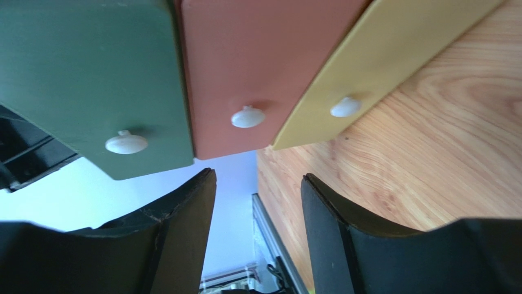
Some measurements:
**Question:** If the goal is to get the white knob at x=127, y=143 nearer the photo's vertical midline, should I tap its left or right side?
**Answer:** left

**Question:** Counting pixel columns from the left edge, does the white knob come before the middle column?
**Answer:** yes

